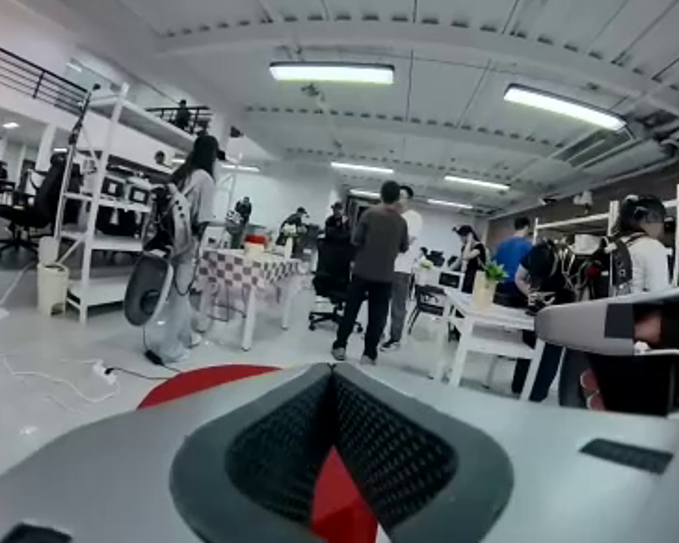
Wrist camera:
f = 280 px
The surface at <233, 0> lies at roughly 5.2 ft from the camera.
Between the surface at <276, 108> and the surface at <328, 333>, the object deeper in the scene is the surface at <276, 108>.
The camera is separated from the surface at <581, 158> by 9.5 ft.
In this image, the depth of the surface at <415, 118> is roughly 11.1 ft.
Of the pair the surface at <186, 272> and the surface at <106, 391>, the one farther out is the surface at <186, 272>.
